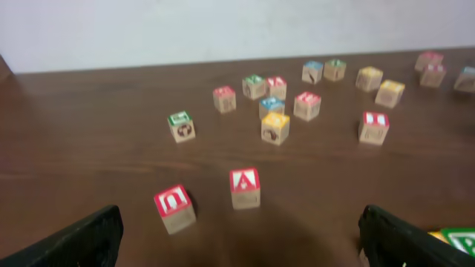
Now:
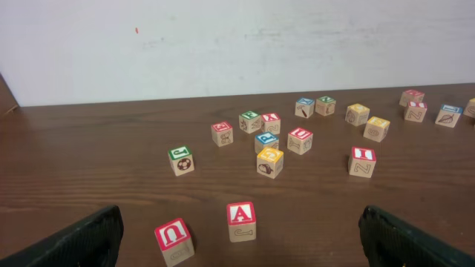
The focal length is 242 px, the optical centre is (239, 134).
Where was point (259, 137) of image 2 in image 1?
[264, 102]
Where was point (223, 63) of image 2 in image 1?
[226, 24]
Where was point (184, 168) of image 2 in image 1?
[185, 135]
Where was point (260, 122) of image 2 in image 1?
[264, 87]
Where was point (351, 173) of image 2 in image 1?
[361, 139]
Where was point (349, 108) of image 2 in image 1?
[361, 72]
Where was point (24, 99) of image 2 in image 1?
[18, 65]
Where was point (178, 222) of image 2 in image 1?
[178, 189]
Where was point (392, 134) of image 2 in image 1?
[406, 100]
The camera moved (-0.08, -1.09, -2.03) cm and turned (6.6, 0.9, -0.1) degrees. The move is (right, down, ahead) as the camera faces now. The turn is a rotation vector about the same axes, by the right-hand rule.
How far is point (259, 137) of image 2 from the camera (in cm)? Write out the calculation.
Same point in image 1: (264, 102)
Lens distortion: small
Corrected for the turn = (264, 102) rotated by (-6.6, -0.9, 0.1) degrees = (260, 130)
Disparity in y = 130 − 137 = -7 px, too small to triangulate
Estimated depth ≈ 39.0 cm
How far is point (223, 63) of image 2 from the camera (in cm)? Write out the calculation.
Same point in image 1: (226, 24)
Lens distortion: small
Corrected for the turn = (226, 24) rotated by (-6.6, -0.9, 0.1) degrees = (223, 56)
Disparity in y = 56 − 63 = -7 px, too small to triangulate
Estimated depth ≈ 58.2 cm
